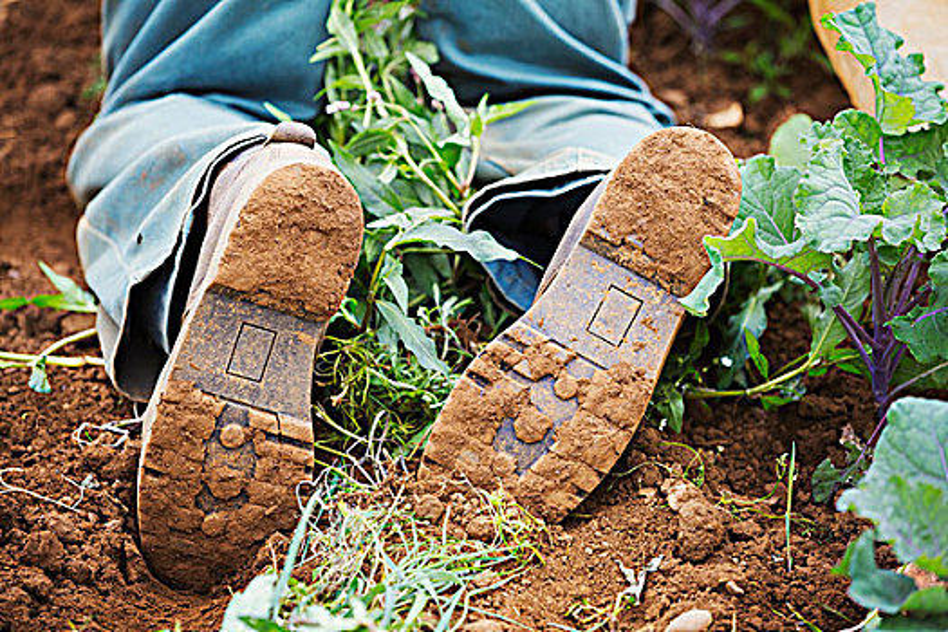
How big is the muddy boot sole near (246, 378) along its longest side? Tell me briefly.
My estimate is 0.27 metres.
Next, the distance between the plant stem near (836, 309) and the muddy boot sole near (246, 378). Tell me briefly.
Around 0.39 metres.
